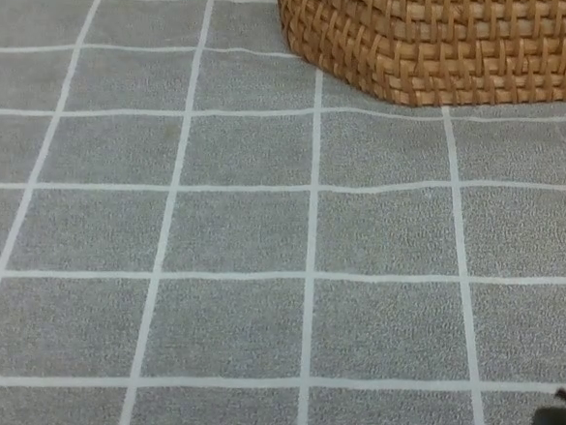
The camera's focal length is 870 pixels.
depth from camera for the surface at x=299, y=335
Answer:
251 mm
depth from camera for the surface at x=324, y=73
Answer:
343 mm
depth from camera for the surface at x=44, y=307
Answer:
262 mm
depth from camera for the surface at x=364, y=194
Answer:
293 mm
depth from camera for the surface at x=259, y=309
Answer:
258 mm
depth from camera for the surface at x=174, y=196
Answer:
295 mm
